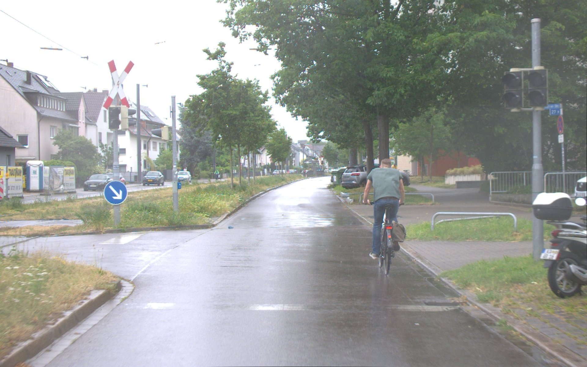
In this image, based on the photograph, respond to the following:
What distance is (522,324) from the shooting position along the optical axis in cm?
1055

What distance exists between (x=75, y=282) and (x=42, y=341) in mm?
3697

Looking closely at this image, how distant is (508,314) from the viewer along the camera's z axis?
11.0m

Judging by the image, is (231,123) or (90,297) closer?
(90,297)

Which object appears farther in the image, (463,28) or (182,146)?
(463,28)

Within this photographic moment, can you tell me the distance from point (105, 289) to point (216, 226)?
14880mm

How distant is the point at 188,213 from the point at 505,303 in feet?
55.0

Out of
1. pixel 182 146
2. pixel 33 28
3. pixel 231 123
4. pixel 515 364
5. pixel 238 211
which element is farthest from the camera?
pixel 231 123

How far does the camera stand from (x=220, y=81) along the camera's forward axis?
168 ft

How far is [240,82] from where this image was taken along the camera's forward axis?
171ft

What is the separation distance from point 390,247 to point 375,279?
62 centimetres

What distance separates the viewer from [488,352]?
9058 mm

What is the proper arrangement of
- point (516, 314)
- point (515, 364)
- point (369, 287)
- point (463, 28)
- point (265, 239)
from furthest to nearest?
1. point (463, 28)
2. point (265, 239)
3. point (369, 287)
4. point (516, 314)
5. point (515, 364)

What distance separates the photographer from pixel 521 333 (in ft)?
32.7

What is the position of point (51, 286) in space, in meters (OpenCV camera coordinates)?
(-2.50, 1.10, 10.90)

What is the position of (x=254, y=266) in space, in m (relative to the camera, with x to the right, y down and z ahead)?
(-0.58, 1.36, 16.61)

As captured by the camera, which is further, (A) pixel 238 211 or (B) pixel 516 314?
(A) pixel 238 211

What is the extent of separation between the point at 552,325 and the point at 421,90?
32.0 metres

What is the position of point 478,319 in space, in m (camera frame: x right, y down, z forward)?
(1.98, 1.46, 11.05)

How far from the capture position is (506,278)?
1398 cm

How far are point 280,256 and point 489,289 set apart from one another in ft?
20.2

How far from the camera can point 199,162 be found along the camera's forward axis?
86.6 ft

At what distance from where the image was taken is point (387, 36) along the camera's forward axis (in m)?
41.0
